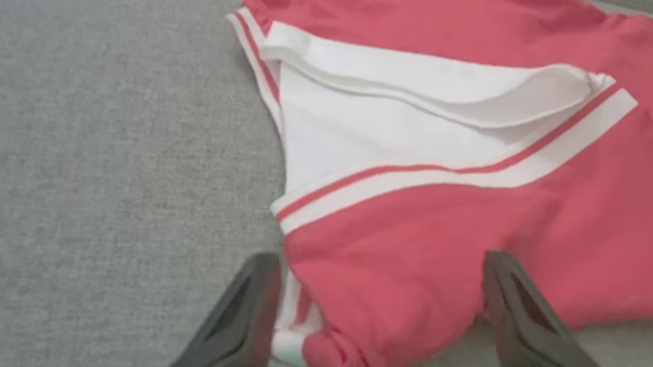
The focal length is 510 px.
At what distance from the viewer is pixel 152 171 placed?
167mm

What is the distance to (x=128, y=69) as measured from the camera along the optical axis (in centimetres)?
20.2

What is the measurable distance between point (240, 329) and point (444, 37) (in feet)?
0.665

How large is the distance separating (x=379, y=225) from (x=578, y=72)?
11.2cm

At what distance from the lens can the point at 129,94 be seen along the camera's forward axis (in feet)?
0.627

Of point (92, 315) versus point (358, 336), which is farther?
point (92, 315)

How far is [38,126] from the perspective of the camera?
0.174m

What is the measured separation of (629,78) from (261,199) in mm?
218

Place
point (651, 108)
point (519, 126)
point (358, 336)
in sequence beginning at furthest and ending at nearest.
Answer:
point (651, 108) > point (519, 126) > point (358, 336)

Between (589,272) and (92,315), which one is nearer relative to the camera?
(92,315)

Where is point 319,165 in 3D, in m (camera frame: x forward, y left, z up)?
(0.168, 0.002, 0.006)

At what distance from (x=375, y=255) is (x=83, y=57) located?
14.1cm

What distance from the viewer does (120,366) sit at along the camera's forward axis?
0.124m

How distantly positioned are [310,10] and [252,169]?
0.099 m

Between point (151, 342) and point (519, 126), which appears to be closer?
point (151, 342)

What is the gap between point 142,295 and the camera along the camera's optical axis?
0.449 ft

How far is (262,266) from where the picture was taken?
0.321 ft

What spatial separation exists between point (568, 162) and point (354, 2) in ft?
0.437

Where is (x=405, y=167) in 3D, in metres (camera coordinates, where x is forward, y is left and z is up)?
(0.166, -0.026, 0.005)

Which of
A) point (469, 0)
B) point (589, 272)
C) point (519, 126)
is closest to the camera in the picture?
point (589, 272)

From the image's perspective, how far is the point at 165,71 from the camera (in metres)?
0.204

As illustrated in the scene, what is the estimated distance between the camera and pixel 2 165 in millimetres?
160

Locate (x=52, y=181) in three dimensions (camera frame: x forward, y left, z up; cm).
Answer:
(15.8, 8.0, 0.0)
